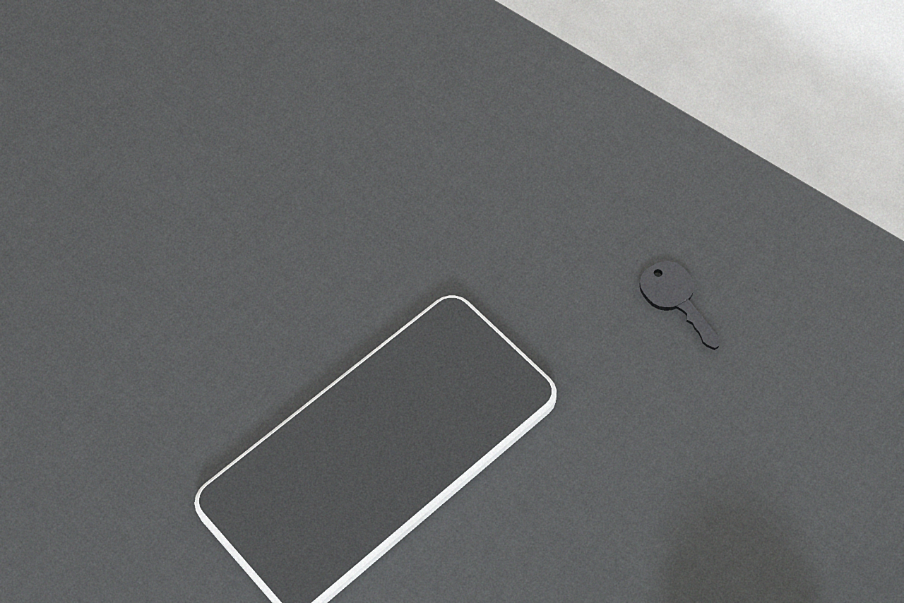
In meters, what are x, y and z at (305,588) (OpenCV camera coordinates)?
(-0.058, 0.113, 0.553)

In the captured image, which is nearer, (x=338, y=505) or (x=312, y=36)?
(x=338, y=505)

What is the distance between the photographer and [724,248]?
636mm

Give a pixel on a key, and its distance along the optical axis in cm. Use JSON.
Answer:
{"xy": [676, 296], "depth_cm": 62.0}

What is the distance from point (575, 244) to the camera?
2.097 feet

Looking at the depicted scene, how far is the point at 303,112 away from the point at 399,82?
50 millimetres

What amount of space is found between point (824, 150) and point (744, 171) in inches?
12.63

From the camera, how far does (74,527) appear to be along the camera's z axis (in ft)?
1.893

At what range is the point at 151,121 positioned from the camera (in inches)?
26.85

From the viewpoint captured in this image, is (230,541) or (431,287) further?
(431,287)

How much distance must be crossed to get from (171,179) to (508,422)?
0.206 m

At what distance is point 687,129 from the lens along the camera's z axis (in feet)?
2.198

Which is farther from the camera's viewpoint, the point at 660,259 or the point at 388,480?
the point at 660,259

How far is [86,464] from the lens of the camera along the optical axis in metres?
0.591

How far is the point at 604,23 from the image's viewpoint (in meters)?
1.015

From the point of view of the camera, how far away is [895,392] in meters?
0.597

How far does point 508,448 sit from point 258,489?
0.106 meters

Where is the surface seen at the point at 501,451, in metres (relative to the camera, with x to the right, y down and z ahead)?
(0.021, 0.063, 0.585)
